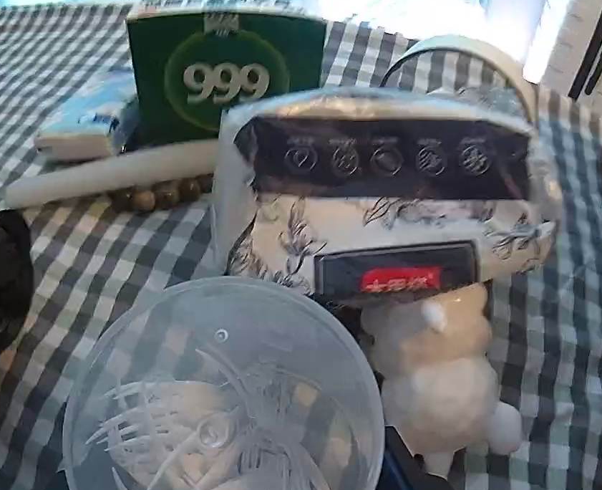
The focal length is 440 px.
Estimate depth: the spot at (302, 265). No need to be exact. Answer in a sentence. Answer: I'd say 14 cm.
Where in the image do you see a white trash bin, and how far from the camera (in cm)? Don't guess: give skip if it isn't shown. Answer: skip
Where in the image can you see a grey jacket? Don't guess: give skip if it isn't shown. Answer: skip
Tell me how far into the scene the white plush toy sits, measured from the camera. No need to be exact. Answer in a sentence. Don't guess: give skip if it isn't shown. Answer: The depth is 13 cm.
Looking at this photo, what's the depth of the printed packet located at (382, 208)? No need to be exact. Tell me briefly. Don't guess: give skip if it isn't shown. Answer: Somewhere near 14 cm.
